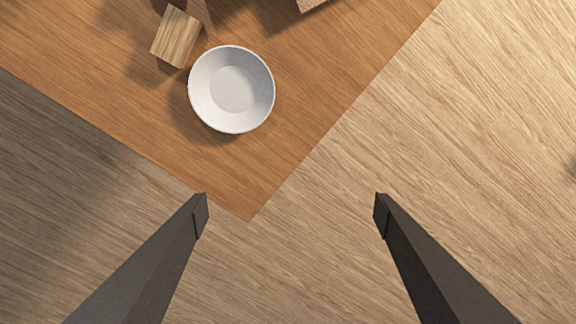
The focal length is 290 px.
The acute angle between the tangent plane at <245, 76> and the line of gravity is 89°.
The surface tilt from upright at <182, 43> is 89°.
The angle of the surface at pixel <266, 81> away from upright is 54°.
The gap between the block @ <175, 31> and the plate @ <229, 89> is 1.7 cm.
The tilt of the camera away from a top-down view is 21°.
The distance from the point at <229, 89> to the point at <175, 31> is 12.2 cm.
